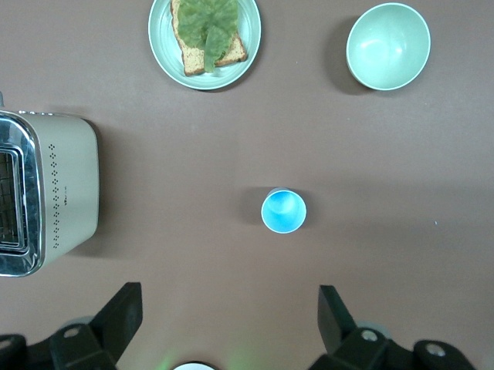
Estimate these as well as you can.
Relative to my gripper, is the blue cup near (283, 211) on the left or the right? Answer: Right.
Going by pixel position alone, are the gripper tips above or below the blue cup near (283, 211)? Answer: Below.
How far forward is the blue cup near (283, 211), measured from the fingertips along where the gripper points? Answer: 0.423 metres.
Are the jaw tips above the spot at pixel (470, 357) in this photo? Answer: Yes.
